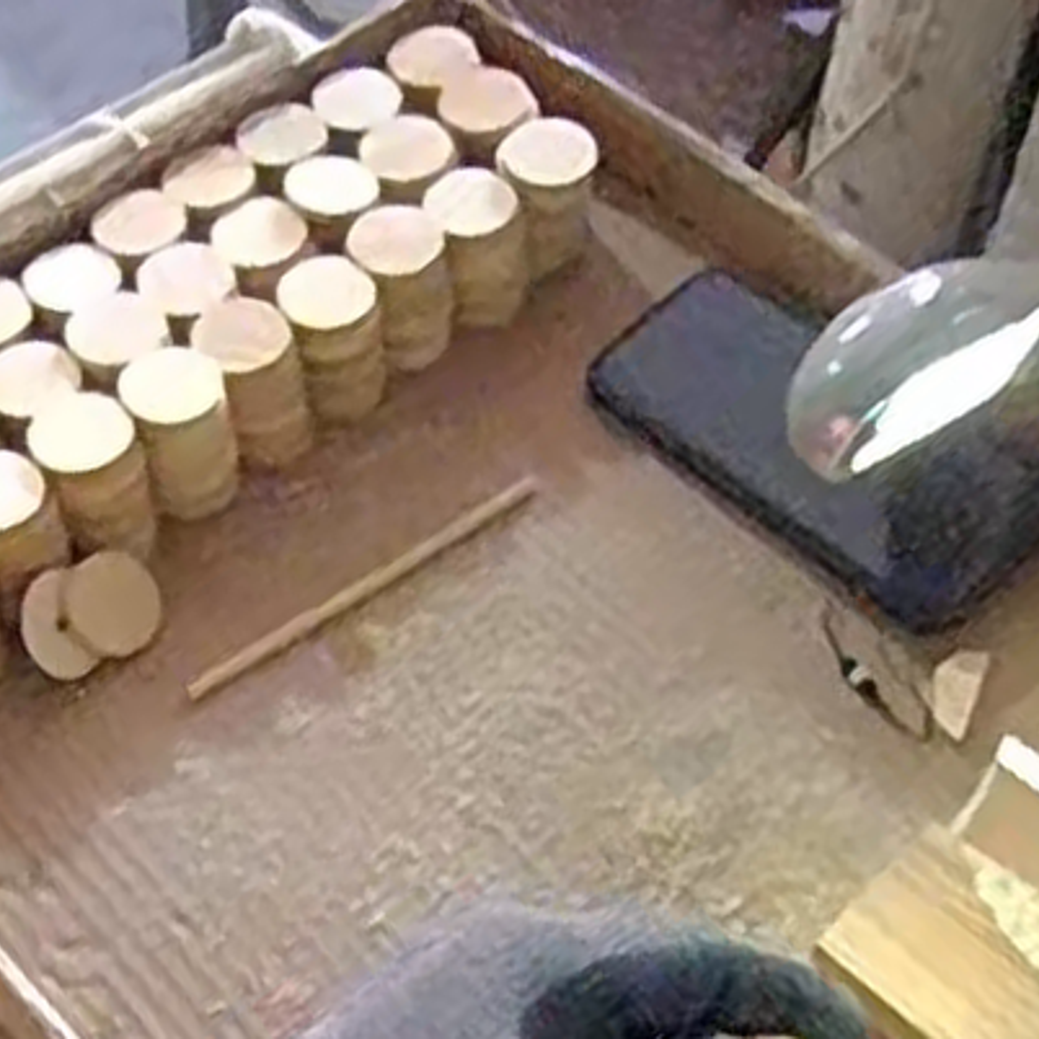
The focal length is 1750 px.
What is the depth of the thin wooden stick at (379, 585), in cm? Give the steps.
Opposite edges: (187, 697), (537, 482)
True size ≈ 14.4 cm
Size in the image = √((537 − 187)² + (697 − 482)²) = 411 px
Depth = focal length × true size / size in the image = 1750 × 14.4 / 411 = 61.3 cm
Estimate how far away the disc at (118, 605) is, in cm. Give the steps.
Opposite edges: (112, 550), (112, 659)
True size ≈ 3.7 cm
Size in the image = 659 − 550 = 109 px
Depth = focal length × true size / size in the image = 1750 × 3.7 / 109 = 59.4 cm
